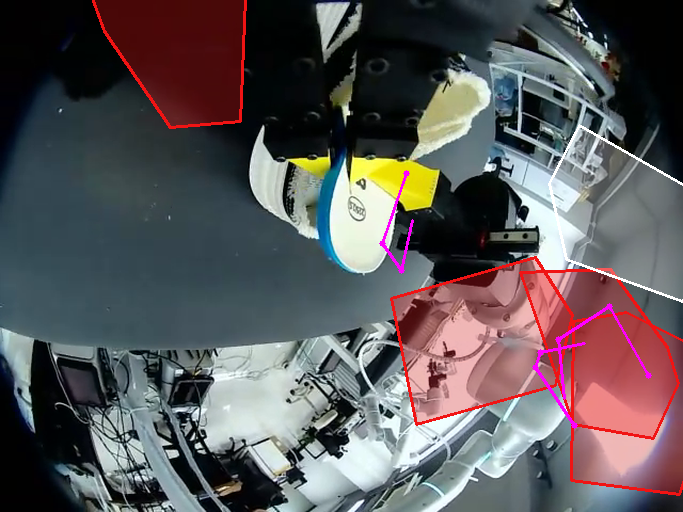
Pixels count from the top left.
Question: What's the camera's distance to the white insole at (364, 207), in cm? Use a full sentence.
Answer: In this image, the depth of the white insole at (364, 207) is roughly 11.1 cm.

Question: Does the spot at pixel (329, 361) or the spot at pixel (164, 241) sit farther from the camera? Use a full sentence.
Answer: Between the spot at pixel (329, 361) and the spot at pixel (164, 241), the one lying at greater depth is the spot at pixel (329, 361).

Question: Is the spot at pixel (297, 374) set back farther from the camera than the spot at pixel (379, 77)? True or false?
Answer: true

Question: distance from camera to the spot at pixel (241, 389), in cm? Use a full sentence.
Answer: The camera depth at the spot at pixel (241, 389) is 163.7 cm.

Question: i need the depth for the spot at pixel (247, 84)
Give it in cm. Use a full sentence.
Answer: The spot at pixel (247, 84) is at a depth of 4.9 cm.

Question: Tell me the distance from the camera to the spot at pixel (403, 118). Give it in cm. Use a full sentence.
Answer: In this image, the depth of the spot at pixel (403, 118) is roughly 6.6 cm.

